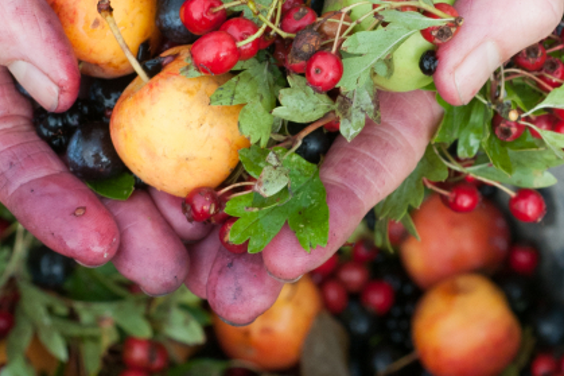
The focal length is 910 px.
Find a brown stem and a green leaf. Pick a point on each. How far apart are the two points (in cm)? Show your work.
Brown stem: at (119, 37), depth ≈ 22.6 cm
Green leaf: at (282, 205), depth ≈ 22.7 cm
Difference in the image plane ≈ 5.8 cm
Depth difference = 22.7 − 22.6 = 0.1 cm
Straight-line distance = √(difference in the image plane² + depth difference²) = √(5.8² + 0.1²) = 5.8 cm
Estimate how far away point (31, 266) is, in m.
0.337
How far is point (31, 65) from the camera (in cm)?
23.4
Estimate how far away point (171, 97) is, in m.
0.223
